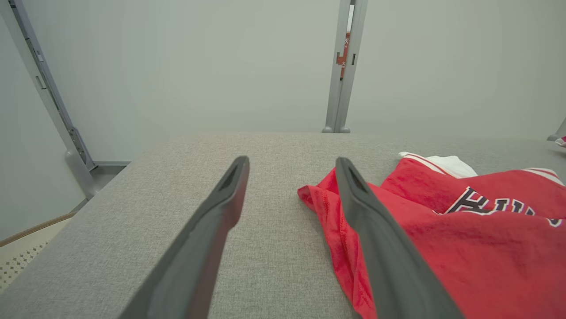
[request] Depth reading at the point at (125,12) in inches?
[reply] 24.6
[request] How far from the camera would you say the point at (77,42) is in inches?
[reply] 25.9
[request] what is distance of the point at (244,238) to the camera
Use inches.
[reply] 9.3
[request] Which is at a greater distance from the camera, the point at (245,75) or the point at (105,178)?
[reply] point at (105,178)
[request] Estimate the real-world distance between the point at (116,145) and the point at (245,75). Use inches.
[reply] 23.5
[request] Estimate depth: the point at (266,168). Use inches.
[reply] 13.7
